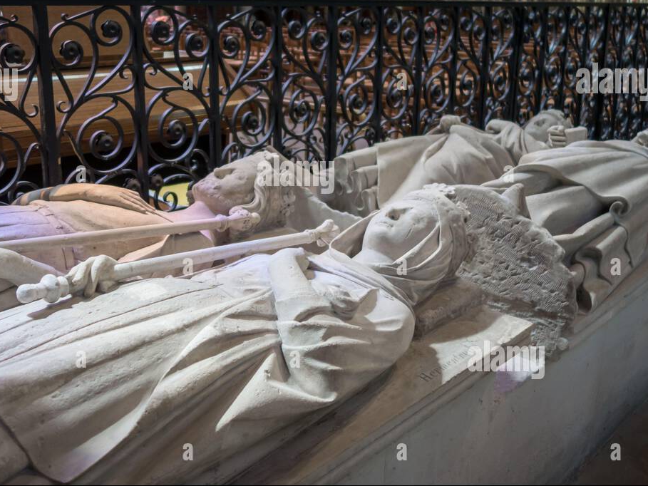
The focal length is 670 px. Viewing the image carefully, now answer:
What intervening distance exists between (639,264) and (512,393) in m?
1.32

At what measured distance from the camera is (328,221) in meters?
2.54

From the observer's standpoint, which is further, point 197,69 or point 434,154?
point 197,69

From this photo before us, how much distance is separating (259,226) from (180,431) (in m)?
1.24

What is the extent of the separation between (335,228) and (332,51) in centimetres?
166

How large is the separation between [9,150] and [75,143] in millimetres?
1980

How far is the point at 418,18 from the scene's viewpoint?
424cm

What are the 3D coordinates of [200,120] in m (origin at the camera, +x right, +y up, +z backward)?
(-1.06, 1.05, -5.64)

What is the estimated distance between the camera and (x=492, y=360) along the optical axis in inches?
85.0

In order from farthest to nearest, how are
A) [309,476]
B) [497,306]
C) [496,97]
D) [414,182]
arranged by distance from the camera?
[496,97]
[414,182]
[497,306]
[309,476]

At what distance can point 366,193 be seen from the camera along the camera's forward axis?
10.6 ft

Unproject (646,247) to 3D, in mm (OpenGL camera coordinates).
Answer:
(1581, -19, -3340)

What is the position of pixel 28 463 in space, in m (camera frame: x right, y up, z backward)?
(-0.60, -0.45, -1.36)

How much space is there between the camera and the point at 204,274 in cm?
205

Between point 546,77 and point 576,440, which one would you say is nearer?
point 576,440

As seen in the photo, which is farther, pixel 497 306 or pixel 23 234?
pixel 497 306

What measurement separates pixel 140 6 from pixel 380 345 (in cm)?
215

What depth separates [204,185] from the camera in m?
2.60

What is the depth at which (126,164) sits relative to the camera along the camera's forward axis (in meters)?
3.19

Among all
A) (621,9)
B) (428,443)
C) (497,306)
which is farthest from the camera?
(621,9)

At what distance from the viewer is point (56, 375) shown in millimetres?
1450

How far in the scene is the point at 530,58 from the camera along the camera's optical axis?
5.63 m

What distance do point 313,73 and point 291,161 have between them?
1203 mm
